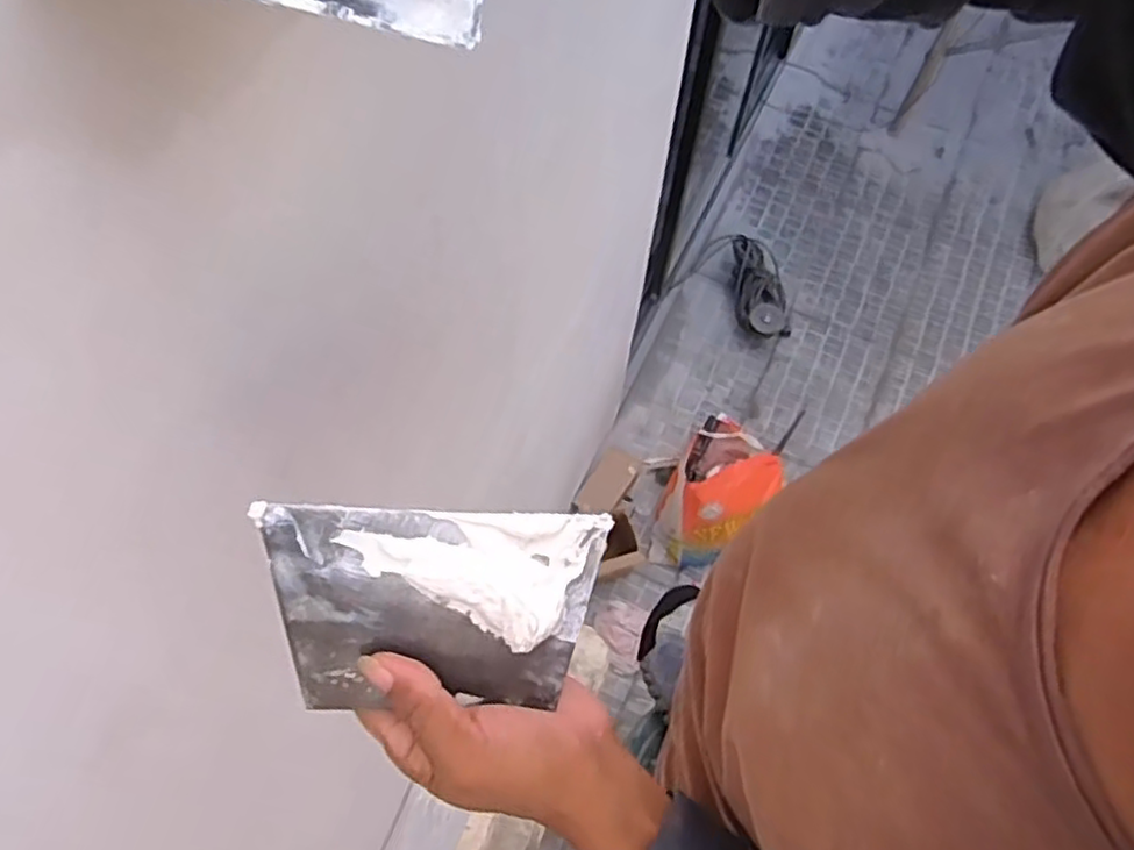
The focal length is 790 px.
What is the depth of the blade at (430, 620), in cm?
34.8
